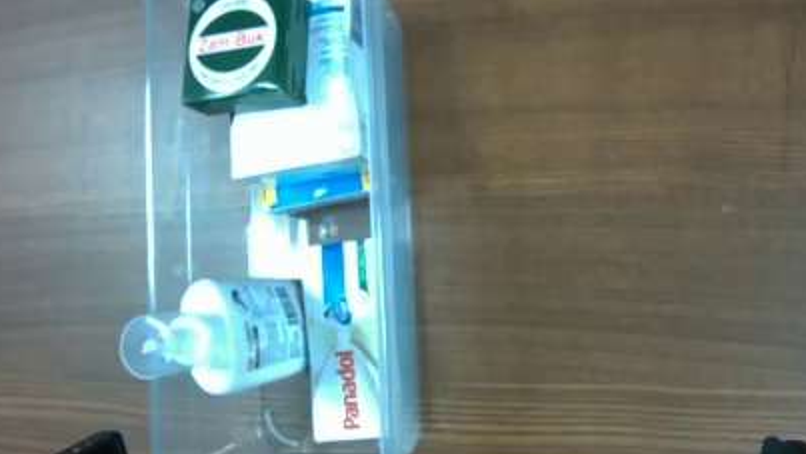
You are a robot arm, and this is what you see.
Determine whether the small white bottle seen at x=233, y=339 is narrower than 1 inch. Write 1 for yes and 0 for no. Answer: 0
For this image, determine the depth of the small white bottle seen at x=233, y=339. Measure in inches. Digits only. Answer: 13.2
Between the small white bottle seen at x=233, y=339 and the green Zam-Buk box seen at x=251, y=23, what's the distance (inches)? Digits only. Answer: 6.6
